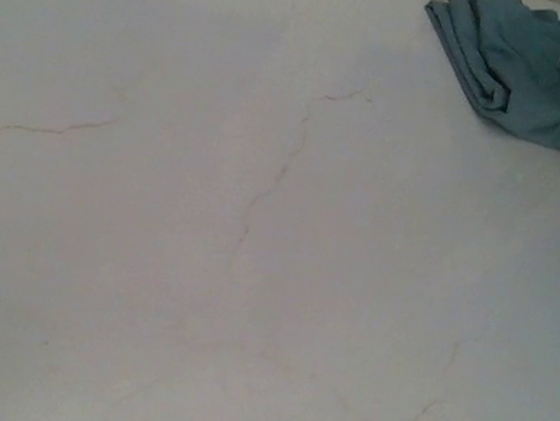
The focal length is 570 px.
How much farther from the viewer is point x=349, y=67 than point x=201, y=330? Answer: 0.201m.
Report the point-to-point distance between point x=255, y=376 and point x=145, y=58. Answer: 0.228m.
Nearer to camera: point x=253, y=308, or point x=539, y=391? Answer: Point x=253, y=308.
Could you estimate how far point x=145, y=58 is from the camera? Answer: 0.393m.
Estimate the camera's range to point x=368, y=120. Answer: 0.477m.
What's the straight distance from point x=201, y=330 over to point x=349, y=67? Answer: 0.290m.
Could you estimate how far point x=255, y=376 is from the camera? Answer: 0.303m.
